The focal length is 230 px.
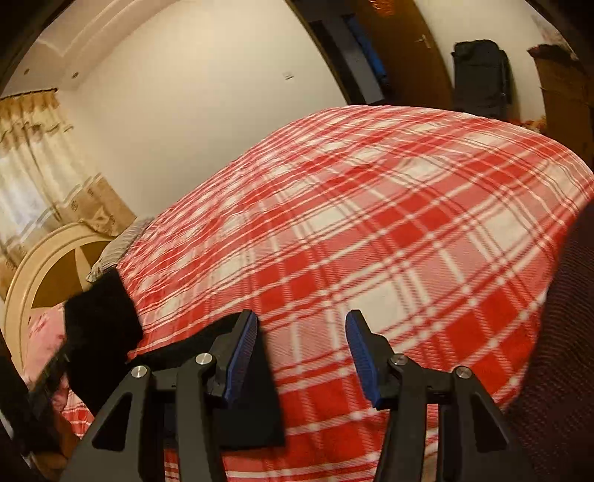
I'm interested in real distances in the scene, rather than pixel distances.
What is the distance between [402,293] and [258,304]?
161mm

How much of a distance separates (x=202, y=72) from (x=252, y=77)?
0.513 meters

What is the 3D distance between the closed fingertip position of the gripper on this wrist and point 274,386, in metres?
0.098

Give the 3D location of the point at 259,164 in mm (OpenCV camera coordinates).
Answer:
(-155, -357, 836)

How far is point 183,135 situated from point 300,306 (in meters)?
2.268

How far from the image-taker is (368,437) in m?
0.125

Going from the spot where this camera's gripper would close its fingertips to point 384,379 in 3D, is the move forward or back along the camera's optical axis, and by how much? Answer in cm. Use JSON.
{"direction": "back", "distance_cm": 6.1}

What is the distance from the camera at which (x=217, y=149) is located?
76.77 inches

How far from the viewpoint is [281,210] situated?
0.414 metres

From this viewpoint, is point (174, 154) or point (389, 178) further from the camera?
point (174, 154)

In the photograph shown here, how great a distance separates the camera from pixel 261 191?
54.9 centimetres

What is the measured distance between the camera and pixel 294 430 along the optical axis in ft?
0.497

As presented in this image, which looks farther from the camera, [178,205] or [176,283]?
[178,205]

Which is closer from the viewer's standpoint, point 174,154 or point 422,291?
point 422,291

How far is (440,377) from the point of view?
0.216 ft

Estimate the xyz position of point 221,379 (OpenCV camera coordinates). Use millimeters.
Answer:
(-28, 44, 70)

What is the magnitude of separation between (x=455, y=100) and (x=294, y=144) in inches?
70.10

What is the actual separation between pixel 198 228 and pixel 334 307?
56.1cm

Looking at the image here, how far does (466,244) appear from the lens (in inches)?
7.19

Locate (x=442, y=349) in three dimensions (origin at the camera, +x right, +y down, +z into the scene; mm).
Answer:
(113, 74, 143)

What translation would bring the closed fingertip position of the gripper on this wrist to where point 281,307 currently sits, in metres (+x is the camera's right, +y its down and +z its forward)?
(-0.020, 0.020, 0.114)

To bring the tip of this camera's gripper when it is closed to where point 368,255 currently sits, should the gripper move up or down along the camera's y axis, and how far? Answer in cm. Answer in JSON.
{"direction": "up", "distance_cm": 3.7}

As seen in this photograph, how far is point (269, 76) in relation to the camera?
69.11 inches

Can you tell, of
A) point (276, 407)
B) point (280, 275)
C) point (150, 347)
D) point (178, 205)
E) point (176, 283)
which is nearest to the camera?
point (276, 407)

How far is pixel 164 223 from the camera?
106.6cm

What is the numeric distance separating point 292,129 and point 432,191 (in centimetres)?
111.7

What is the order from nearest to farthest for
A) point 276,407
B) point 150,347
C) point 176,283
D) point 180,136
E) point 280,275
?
point 276,407 < point 280,275 < point 150,347 < point 176,283 < point 180,136
